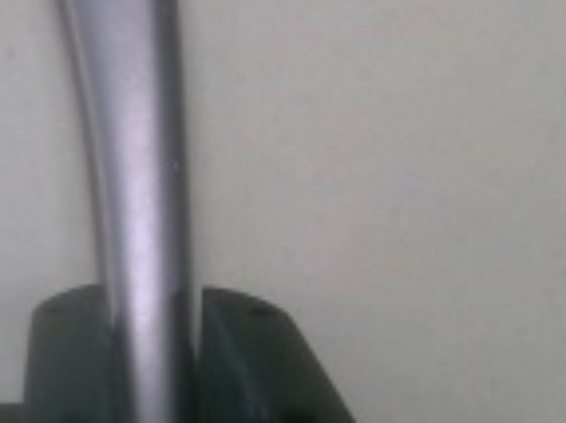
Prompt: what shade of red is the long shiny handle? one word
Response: Silver

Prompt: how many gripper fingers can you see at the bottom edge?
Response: Two

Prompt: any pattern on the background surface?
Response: It's mostly plain, with just some faint speckling.

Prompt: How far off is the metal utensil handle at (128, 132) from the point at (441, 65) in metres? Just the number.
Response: 0.057

